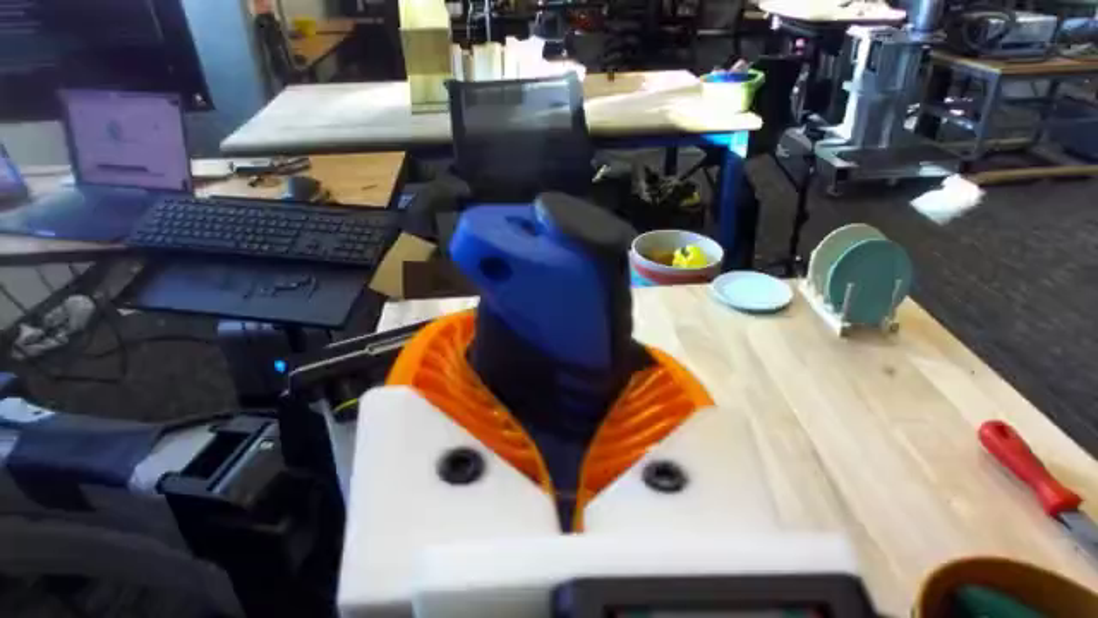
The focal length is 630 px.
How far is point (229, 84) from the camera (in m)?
2.95
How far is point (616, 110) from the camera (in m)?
2.43
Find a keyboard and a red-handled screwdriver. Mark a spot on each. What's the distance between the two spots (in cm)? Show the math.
Keyboard: pixel (227, 225), depth ≈ 105.9 cm
Red-handled screwdriver: pixel (1001, 438), depth ≈ 61.6 cm
Gap in the image plane ≈ 102.7 cm
Depth gap = 105.9 − 61.6 = 44.3 cm
Total distance = √(gap in the image plane² + depth gap²) = √(102.7² + 44.3²) = 111.8 cm
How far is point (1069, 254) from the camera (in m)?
3.09
